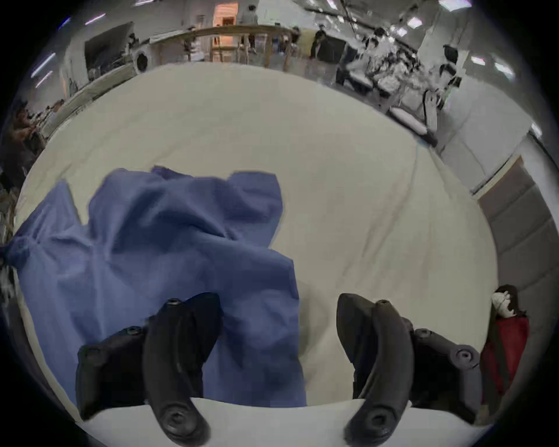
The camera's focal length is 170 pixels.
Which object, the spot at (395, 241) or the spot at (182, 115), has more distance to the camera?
The spot at (182, 115).

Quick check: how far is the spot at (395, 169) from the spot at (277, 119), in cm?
22.4 centimetres.

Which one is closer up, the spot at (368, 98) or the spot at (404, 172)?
The spot at (404, 172).

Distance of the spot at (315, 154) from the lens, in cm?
20.4 centimetres.

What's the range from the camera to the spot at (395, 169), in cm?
23.9 centimetres.

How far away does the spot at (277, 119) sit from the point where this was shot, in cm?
23.5 centimetres.

